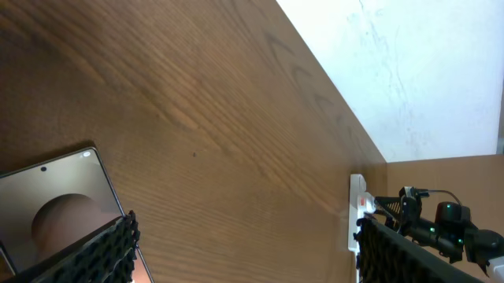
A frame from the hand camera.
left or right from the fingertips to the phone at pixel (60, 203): Left.
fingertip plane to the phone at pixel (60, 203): 9 centimeters.
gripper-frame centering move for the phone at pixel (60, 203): 15 centimeters left, 6 centimeters down.
